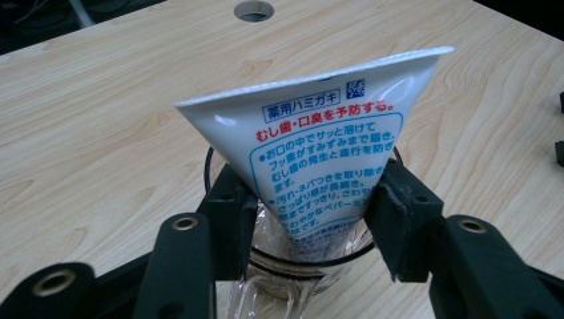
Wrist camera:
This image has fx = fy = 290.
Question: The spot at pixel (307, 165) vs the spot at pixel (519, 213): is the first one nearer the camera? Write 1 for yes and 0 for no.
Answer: 1

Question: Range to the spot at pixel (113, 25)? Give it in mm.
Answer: About 323 millimetres.

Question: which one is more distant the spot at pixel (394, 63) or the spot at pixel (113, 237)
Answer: The spot at pixel (113, 237).

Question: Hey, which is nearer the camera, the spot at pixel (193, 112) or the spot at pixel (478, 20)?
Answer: The spot at pixel (193, 112).

